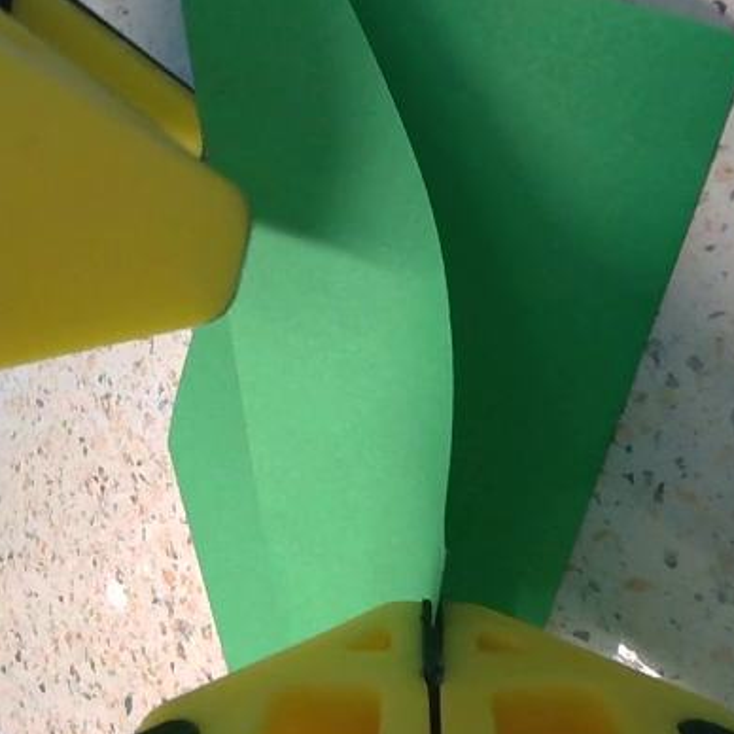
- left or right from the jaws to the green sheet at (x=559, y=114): right
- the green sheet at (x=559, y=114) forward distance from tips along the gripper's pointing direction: 4.3 centimeters
